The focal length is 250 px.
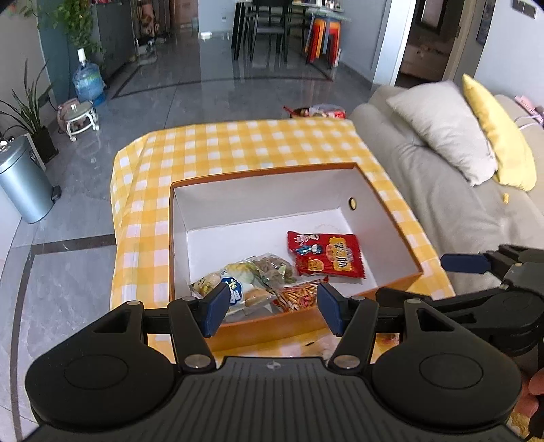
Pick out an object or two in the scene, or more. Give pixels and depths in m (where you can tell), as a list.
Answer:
- orange box (391,218): 0.329 m
- clear snack bag (238,284)

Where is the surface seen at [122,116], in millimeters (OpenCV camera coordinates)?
(-1108, -819, 1503)

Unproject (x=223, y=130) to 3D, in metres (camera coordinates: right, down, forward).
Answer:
(-0.131, -0.257, 0.628)

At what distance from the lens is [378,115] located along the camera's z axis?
32.50 inches

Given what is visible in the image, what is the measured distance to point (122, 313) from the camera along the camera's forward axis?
81 mm

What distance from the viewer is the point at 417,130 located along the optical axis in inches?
26.51

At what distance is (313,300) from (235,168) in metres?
0.337

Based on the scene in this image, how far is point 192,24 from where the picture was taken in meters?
3.721

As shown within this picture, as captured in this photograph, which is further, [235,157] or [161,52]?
[161,52]

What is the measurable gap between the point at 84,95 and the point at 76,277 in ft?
5.687

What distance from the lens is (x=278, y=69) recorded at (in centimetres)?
220.3

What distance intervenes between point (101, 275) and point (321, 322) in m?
0.831

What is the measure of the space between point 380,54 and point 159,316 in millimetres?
2507

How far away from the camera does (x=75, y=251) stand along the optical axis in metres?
0.806

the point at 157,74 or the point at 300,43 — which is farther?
the point at 300,43

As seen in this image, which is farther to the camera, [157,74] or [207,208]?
[157,74]

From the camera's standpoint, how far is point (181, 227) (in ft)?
1.229

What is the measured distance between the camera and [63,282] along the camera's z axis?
2.353 ft
